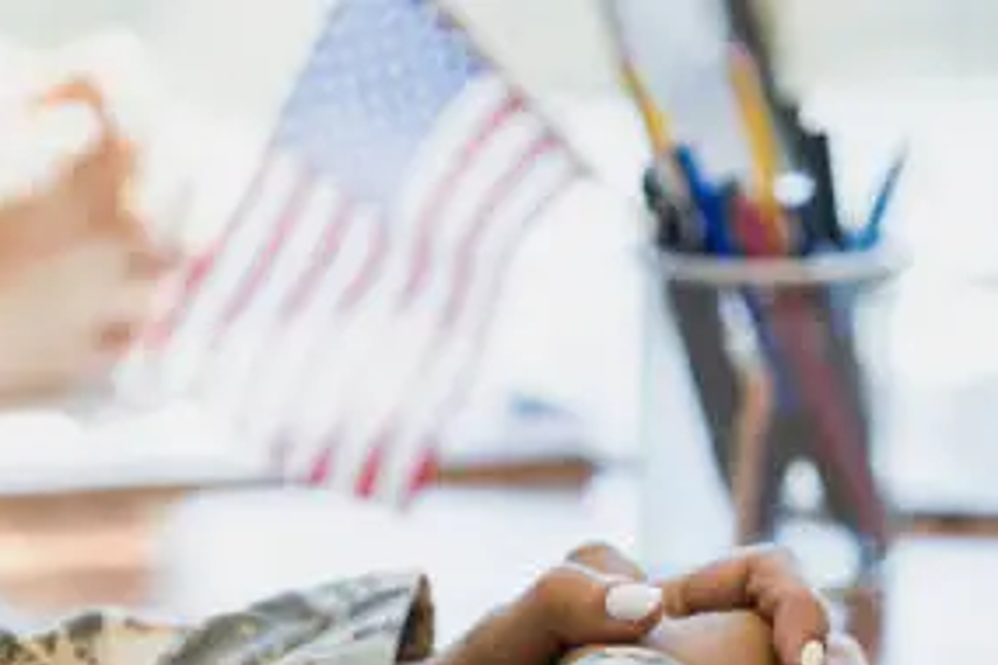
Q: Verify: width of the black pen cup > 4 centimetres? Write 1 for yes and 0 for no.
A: 1
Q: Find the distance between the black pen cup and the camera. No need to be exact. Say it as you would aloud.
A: Two hundred sixteen centimetres.
